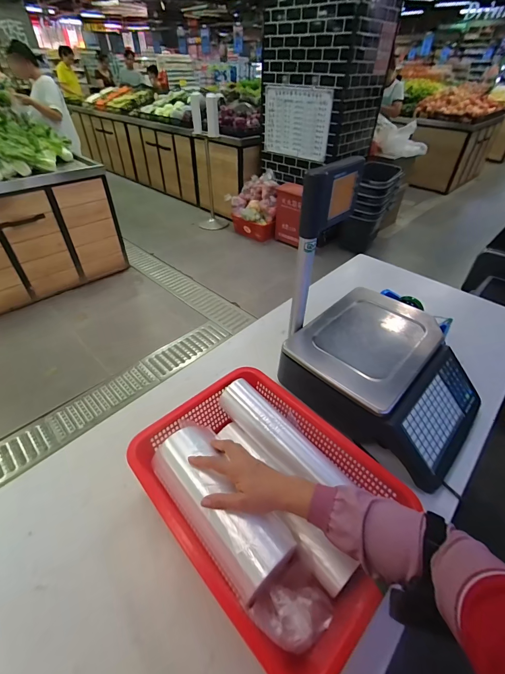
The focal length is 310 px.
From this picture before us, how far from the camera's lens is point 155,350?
2.191 metres

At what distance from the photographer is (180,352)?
212.7 centimetres

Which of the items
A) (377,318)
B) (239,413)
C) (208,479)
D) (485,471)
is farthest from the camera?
(485,471)

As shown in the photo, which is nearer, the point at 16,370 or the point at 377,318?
the point at 377,318

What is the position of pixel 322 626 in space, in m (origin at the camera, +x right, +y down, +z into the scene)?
(0.094, 0.389, 0.421)

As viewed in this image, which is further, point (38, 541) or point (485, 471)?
point (485, 471)

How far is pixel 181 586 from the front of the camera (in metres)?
0.477

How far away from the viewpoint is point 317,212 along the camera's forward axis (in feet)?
1.903

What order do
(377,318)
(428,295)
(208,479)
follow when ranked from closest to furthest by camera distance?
(208,479) → (377,318) → (428,295)

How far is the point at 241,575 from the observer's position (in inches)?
16.67

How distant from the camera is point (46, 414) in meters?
1.787

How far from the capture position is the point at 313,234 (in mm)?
604

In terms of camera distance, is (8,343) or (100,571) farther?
(8,343)

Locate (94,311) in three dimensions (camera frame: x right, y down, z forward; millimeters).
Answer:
(-1263, -205, 2501)

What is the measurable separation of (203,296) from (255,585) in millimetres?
2386

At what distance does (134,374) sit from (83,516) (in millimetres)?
1512

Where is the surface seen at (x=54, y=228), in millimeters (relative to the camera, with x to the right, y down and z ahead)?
(-1538, -845, 2431)

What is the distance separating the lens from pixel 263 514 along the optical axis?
45.0 centimetres

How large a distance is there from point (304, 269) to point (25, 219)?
8.191 feet

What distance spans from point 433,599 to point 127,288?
9.209 ft

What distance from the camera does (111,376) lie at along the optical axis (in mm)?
2003

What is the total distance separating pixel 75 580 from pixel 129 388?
1.490m

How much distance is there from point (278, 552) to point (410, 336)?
1.761 feet
